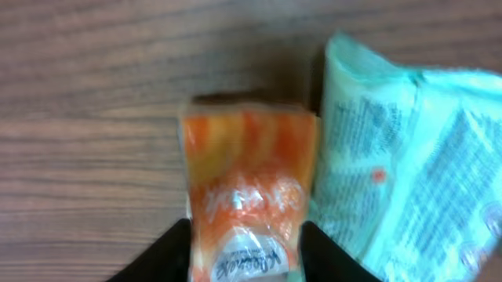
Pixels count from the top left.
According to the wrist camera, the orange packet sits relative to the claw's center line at 31 mm up.
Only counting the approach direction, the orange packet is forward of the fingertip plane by 14 mm.
